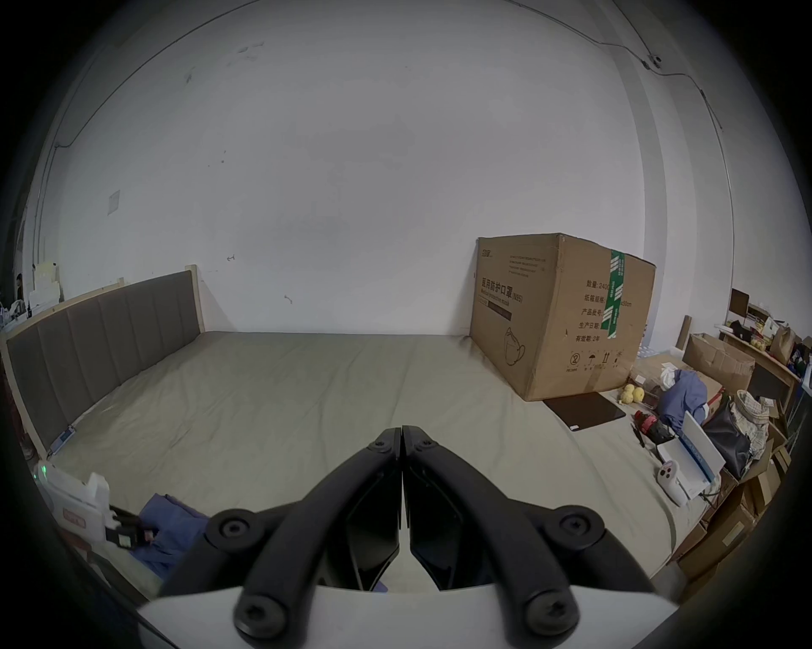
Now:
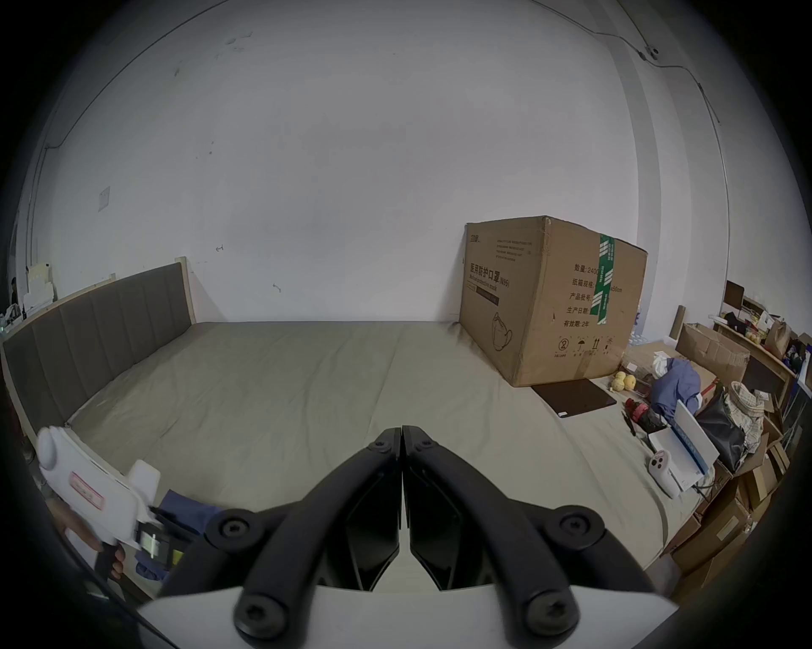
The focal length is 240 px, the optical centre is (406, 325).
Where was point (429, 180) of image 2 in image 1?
[441, 194]
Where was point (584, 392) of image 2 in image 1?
[594, 405]
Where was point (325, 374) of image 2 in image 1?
[339, 388]
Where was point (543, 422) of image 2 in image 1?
[555, 436]
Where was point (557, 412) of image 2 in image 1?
[569, 426]
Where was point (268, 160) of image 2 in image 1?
[281, 171]
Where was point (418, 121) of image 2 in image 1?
[430, 135]
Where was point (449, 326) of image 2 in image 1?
[460, 340]
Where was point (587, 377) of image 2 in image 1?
[596, 390]
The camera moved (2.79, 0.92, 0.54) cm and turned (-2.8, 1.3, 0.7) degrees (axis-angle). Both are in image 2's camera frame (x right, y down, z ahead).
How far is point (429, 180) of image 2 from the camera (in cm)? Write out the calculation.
Match in image 1: (441, 194)
Lens distortion: too large to triangulate
Estimated depth ≈ 98.2 cm
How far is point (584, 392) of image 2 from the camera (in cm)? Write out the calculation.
Match in image 1: (594, 405)
Lens distortion: too large to triangulate
Estimated depth ≈ 61.8 cm
